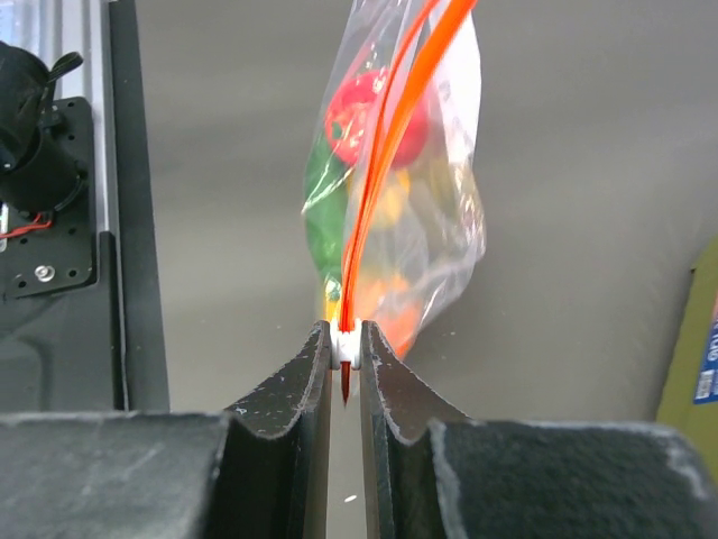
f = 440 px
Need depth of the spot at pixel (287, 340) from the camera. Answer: 34.8 cm.
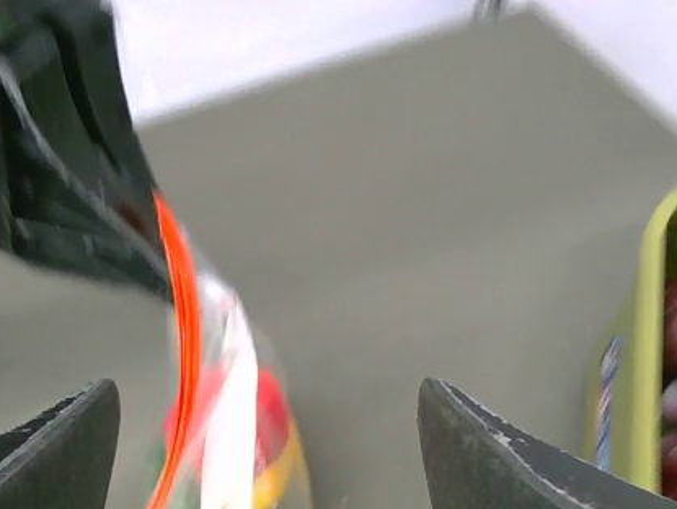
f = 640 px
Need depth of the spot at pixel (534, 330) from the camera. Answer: 52.8 cm.
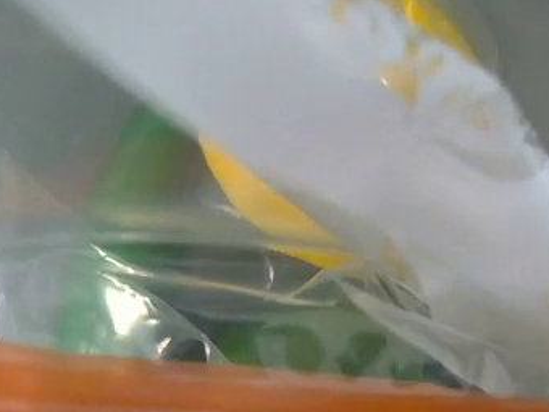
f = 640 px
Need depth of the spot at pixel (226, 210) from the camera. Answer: 19.9 cm.
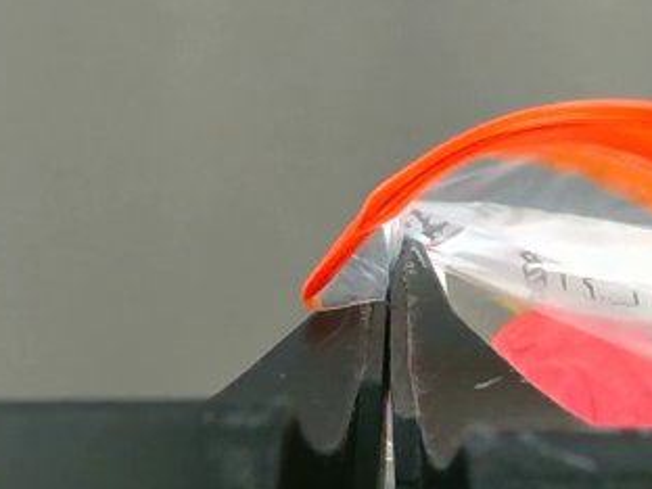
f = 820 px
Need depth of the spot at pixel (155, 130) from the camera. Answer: 40.3 cm.
